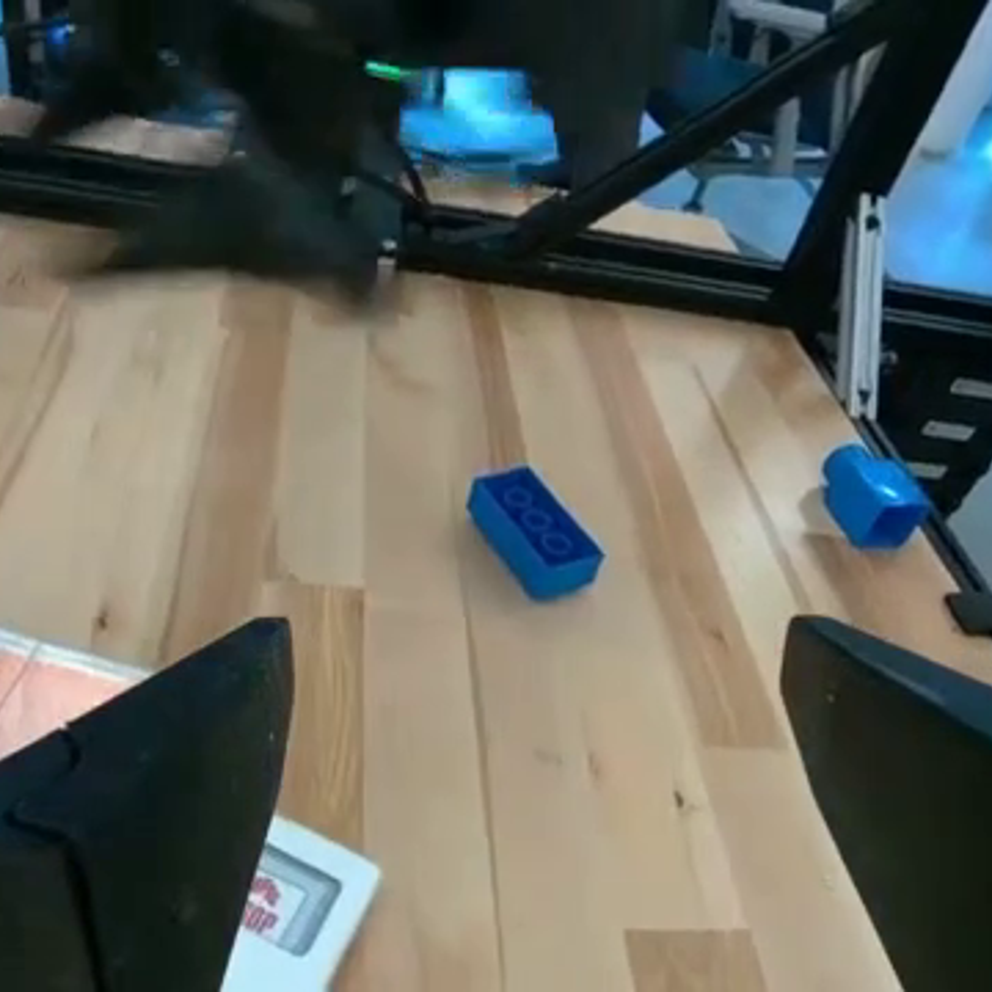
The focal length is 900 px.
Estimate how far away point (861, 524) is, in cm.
48.1
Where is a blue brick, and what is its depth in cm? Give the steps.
Position in the image: (530, 527)
Edge pixels: (490, 475), (577, 589)
Span in pixels = sqrt((577 - 490)^2 + (589 - 475)^2) = 143 px
Actual span ≈ 6.9 cm
Depth = focal length * actual span / span in pixels = 900 * 6.9 / 143 = 43.4 cm
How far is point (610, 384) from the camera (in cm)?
55.8
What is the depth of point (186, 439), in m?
0.44
